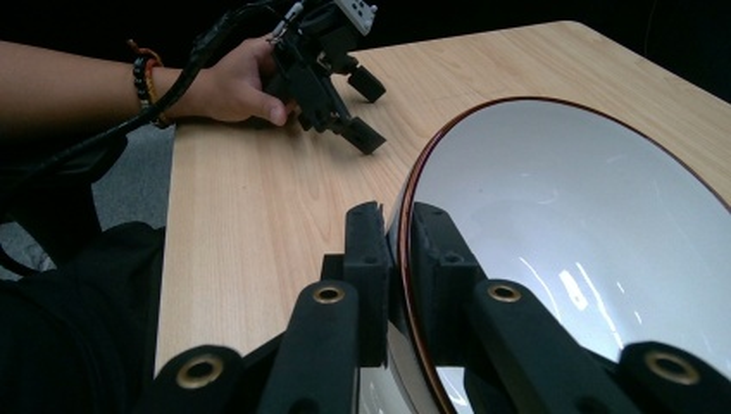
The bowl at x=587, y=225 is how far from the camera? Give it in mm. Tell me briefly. Along the camera's viewing axis, the bowl at x=587, y=225 is 178 millimeters out.
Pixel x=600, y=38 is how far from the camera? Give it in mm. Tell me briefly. Along the camera's viewing axis, pixel x=600, y=38 is 542 millimeters out.
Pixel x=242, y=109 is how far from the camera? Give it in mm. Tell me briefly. Along the camera's viewing axis, pixel x=242, y=109 is 359 millimeters out.
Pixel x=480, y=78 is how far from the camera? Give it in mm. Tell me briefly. Along the camera's viewing axis, pixel x=480, y=78 is 468 millimeters out.
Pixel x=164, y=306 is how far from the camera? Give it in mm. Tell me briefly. Along the camera's viewing axis, pixel x=164, y=306 is 257 millimeters out.
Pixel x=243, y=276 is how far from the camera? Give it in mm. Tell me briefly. Along the camera's viewing axis, pixel x=243, y=276 is 274 millimeters out.
